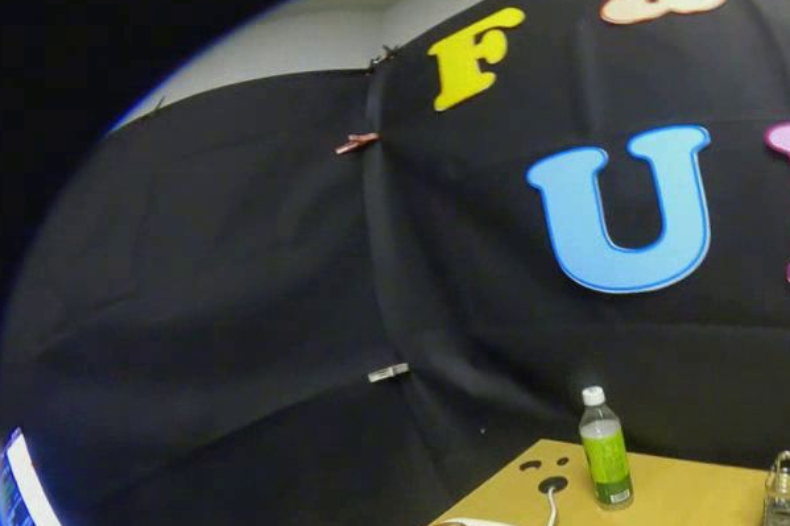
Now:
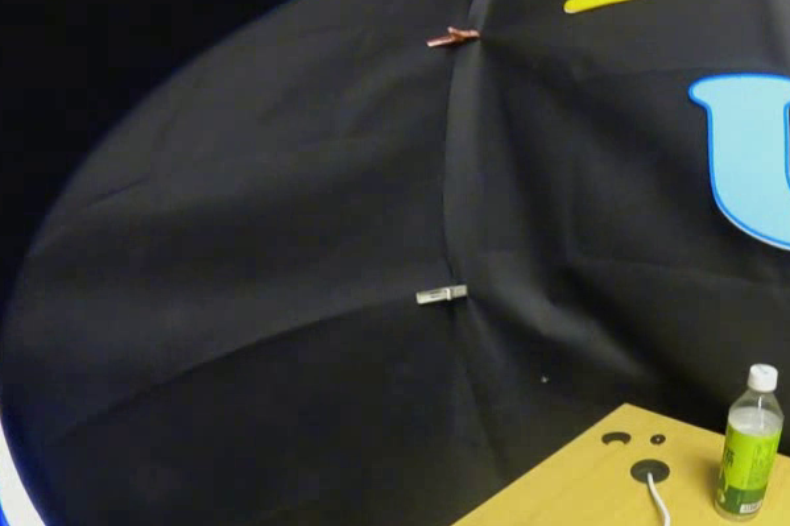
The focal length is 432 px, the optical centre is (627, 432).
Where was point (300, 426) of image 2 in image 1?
[293, 483]
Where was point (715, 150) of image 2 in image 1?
[552, 224]
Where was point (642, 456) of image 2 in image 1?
[548, 475]
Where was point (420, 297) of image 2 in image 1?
[371, 377]
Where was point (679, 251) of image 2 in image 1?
[546, 310]
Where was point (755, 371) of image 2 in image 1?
[586, 391]
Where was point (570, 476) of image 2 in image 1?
[491, 499]
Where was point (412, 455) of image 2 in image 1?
[385, 501]
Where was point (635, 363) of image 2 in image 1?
[544, 405]
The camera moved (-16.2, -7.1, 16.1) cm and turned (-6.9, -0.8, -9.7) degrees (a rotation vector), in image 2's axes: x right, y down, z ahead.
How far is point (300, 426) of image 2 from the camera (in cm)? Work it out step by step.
Match in image 1: (293, 483)
Lens distortion: too large to triangulate
Estimated depth ≈ 55.9 cm
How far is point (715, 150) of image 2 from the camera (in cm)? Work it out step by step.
Match in image 1: (552, 224)
Lens distortion: too large to triangulate
Estimated depth ≈ 45.4 cm
